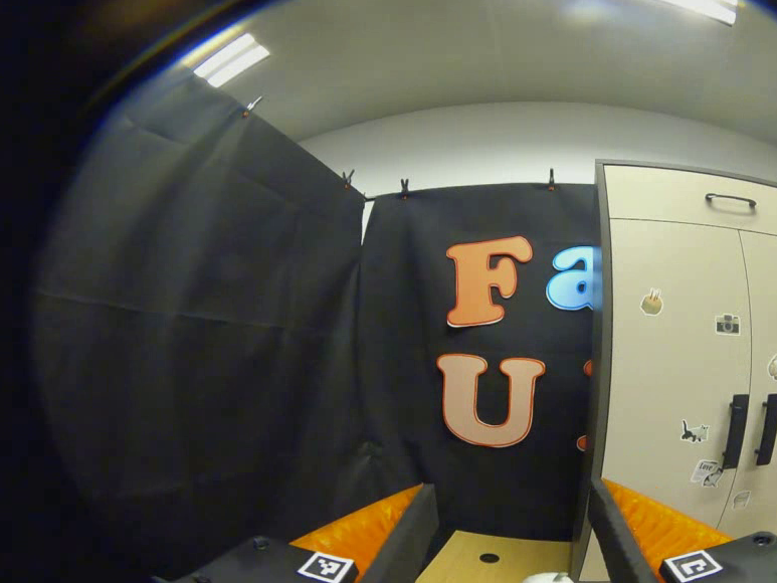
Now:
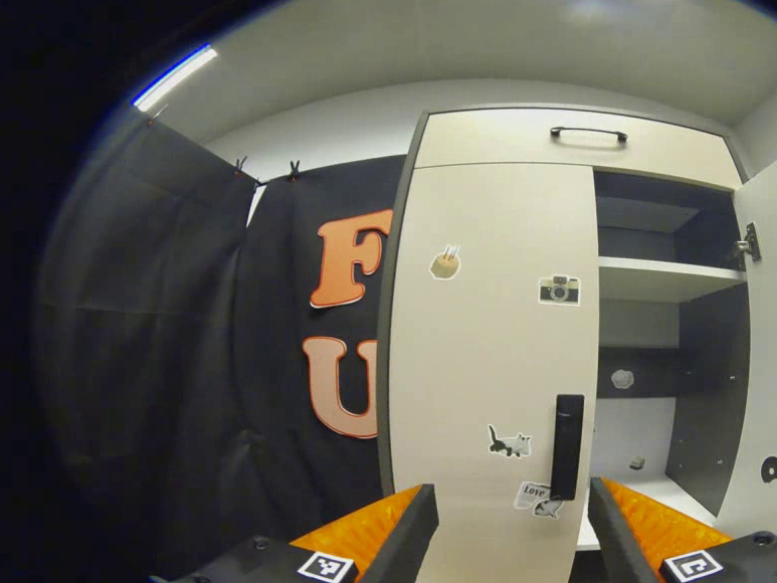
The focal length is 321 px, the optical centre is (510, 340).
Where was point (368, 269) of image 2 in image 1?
[506, 293]
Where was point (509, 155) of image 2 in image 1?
[680, 216]
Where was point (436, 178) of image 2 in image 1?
[630, 230]
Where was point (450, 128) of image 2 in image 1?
[627, 184]
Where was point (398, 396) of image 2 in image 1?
[619, 404]
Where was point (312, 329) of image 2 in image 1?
[446, 346]
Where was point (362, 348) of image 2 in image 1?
[505, 365]
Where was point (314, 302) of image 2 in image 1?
[451, 321]
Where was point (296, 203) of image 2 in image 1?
[412, 222]
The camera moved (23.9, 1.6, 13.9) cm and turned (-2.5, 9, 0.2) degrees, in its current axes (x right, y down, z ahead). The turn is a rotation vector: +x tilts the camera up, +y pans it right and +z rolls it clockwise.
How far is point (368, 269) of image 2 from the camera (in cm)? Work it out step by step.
Match in image 1: (506, 293)
Lens distortion: too large to triangulate
Estimated depth ≈ 86.5 cm
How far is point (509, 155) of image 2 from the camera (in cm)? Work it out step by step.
Match in image 1: (680, 216)
Lens distortion: too large to triangulate
Estimated depth ≈ 39.4 cm
